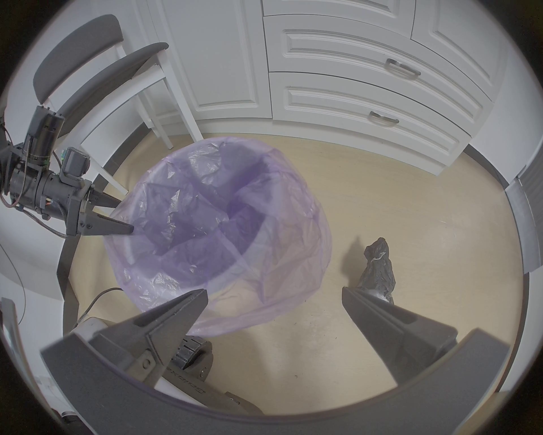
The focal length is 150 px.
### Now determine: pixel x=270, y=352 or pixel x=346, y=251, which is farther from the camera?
pixel x=346, y=251

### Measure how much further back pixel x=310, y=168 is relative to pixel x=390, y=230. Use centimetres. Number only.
12.4

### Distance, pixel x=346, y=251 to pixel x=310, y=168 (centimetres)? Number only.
29.6

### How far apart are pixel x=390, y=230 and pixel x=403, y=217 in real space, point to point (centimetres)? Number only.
8.5

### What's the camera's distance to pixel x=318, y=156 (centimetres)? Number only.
50.9

